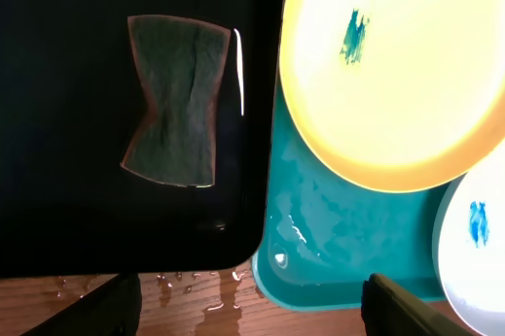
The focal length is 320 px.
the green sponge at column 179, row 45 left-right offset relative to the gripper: Left 37 millimetres.
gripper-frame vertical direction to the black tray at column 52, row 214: Down.
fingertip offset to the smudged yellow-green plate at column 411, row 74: Right 108 millimetres, up 40 millimetres, forward 153 millimetres.
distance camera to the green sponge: 161 millimetres.
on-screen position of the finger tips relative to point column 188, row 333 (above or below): Above.
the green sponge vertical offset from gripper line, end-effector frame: Up 61 millimetres.
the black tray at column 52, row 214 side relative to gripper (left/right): Left.
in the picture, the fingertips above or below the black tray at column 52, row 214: Below.
